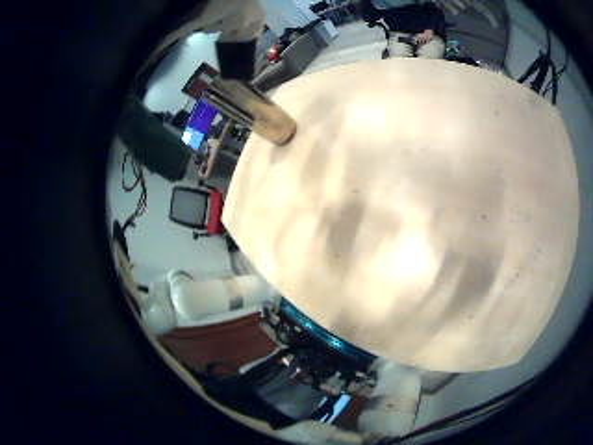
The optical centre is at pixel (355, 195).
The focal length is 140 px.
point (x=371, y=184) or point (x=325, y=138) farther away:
point (x=325, y=138)
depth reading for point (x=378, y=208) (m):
0.248
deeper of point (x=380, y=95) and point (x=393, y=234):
point (x=380, y=95)
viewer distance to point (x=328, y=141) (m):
0.328
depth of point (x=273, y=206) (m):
0.352
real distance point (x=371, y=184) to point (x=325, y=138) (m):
0.181
